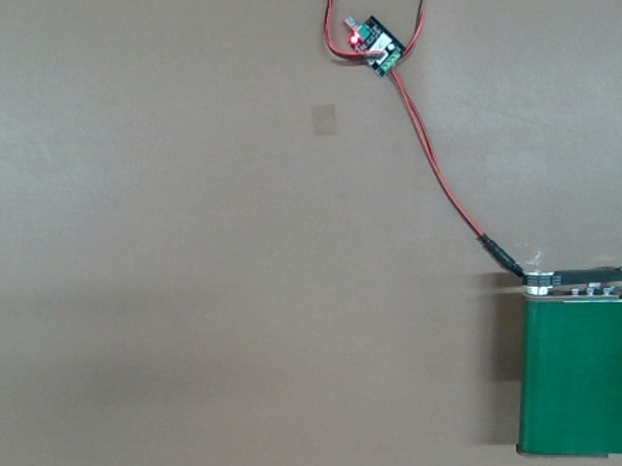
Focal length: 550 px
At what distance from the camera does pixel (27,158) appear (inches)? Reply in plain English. The distance from the camera to pixel (27,158) is 22.6in.
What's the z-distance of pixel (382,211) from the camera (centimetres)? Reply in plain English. In camera coordinates, pixel (382,211) has a depth of 57.3cm.
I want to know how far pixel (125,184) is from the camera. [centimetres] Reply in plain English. From where the picture was taken, pixel (125,184) is about 57.4cm away.
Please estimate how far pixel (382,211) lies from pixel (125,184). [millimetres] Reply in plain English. Straight-line distance, pixel (382,211) to pixel (125,184): 271mm.
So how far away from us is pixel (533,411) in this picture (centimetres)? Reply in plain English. Pixel (533,411) has a depth from the camera of 51.4cm.
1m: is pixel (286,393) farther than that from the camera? no
